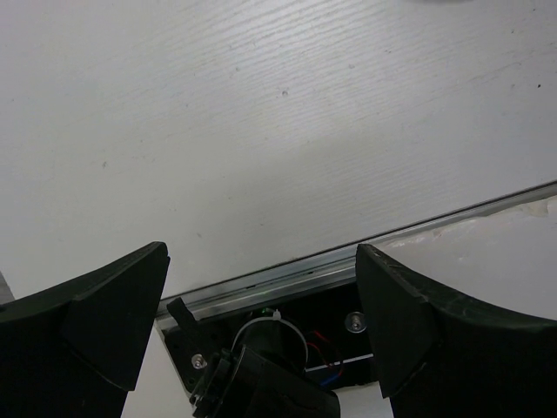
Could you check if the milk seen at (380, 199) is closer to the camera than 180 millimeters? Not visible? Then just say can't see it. can't see it
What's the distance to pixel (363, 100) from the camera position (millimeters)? 262 millimeters
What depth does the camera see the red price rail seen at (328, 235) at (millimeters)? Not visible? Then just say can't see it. can't see it
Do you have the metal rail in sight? Yes
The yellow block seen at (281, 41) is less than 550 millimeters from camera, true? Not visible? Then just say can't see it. can't see it
